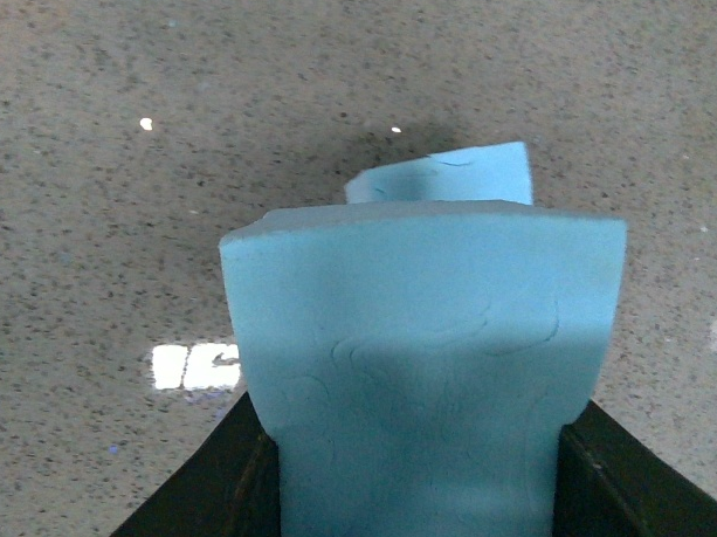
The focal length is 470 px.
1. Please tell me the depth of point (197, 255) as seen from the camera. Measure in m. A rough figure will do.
0.21 meters.
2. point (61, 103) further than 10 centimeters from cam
yes
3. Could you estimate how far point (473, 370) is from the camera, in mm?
It's roughly 70 millimeters from the lens.
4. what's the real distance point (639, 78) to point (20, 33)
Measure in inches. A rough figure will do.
Roughly 11 inches.
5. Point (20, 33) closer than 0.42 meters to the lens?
yes
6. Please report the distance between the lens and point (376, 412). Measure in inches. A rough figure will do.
Depth: 3 inches.
